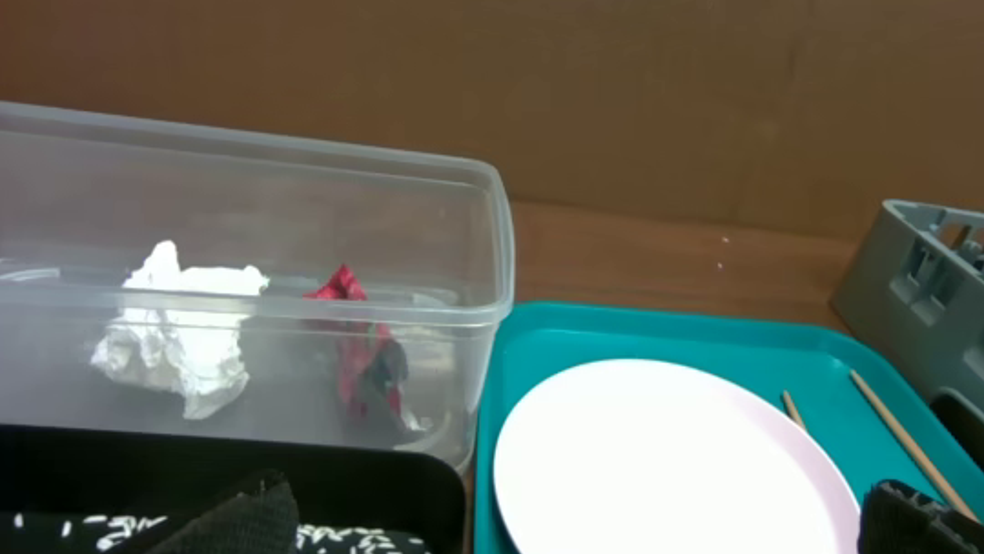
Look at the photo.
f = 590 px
**Question:** Would you say the black tray @ column 71, row 472 is left or right of the gripper?
[A] left [B] right
**Answer:** [A]

**Question:** How far does the hand need to go straight ahead to be even with the white tissue?
[A] 21.6 cm [B] 8.2 cm [C] 13.3 cm [D] 35.1 cm
**Answer:** [C]

**Question:** Along the gripper's axis, how far is the plate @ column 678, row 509 ahead of the jaws?
[A] 29.8 cm [B] 14.9 cm
**Answer:** [B]

**Question:** Would lining up on the white tissue mean heading right?
[A] Yes [B] No
**Answer:** [B]

**Question:** The gripper must shift which way to line up with the large teal serving tray @ column 771, row 356, left or right?
[A] left [B] right
**Answer:** [B]

